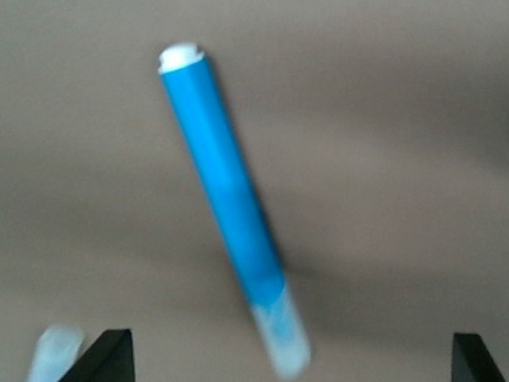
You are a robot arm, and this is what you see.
Question: Across and up/down, how far is the blue marker located at (228, 196) from where the TCP is pointing (centimeters)? Round it.
Answer: That's 3 cm left and 4 cm up.

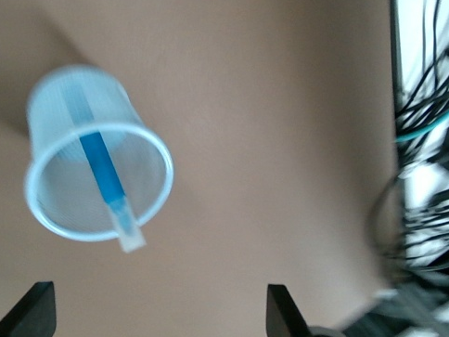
Question: Across and up/down, how far is the light blue cup located at (96, 171) from where the TCP is pointing (centimeters)? Round it.
Answer: That's 5 cm left and 5 cm up.

